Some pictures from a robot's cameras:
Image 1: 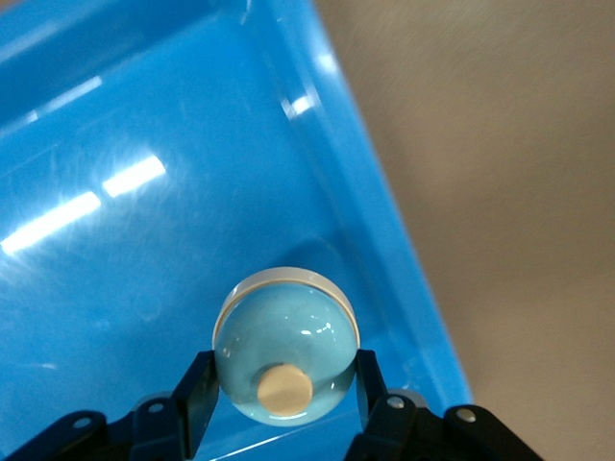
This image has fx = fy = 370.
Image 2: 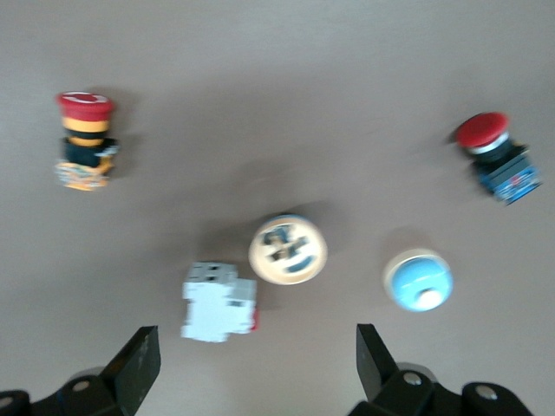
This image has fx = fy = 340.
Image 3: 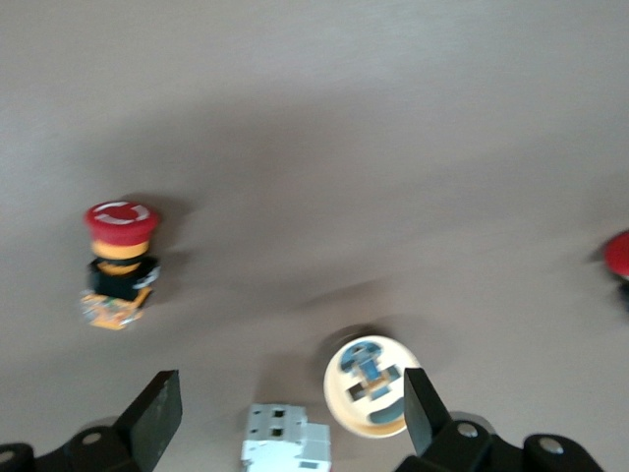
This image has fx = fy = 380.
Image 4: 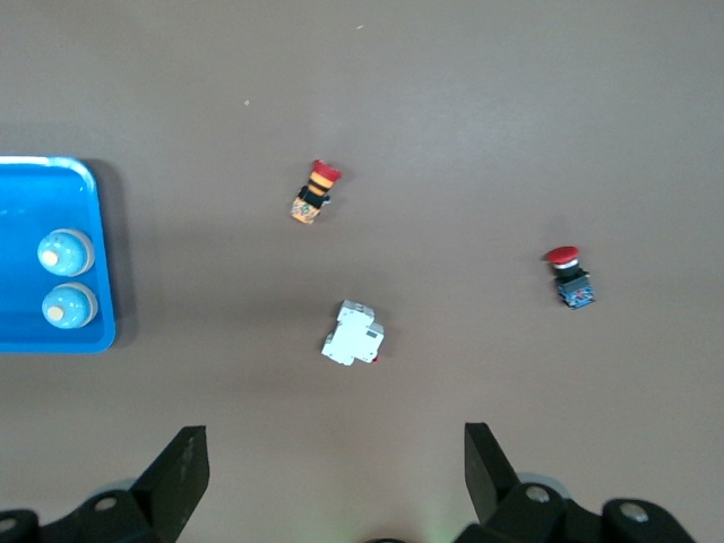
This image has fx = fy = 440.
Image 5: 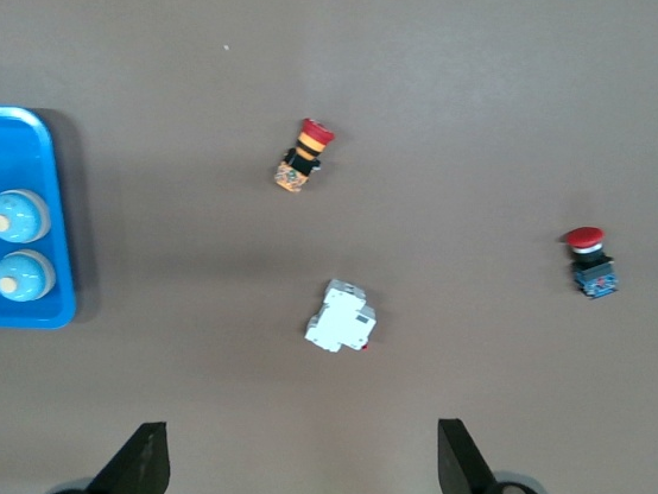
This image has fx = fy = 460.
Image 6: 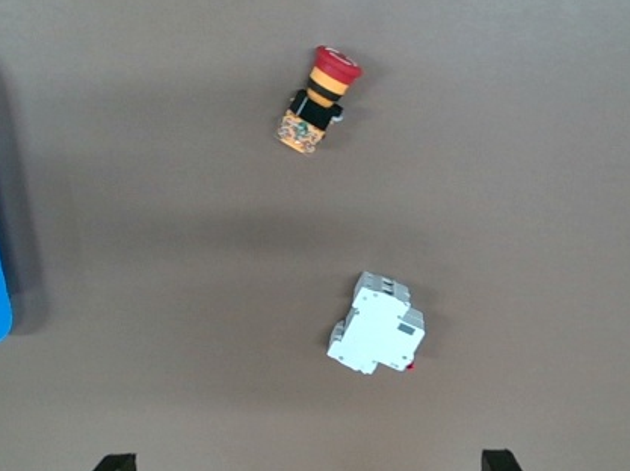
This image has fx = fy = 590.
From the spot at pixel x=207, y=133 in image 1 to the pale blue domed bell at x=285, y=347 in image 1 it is 10.5 centimeters.
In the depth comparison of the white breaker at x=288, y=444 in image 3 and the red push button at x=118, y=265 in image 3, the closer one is the red push button.
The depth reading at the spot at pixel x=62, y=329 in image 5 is 60.2 centimeters.
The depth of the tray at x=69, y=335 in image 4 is 61.2 centimeters.
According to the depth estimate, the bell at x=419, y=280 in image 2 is 32.7 centimeters from the camera.
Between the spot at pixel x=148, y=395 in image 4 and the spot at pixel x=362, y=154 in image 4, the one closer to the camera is the spot at pixel x=362, y=154 in image 4.
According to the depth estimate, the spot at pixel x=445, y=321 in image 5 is 57.4 centimeters from the camera.
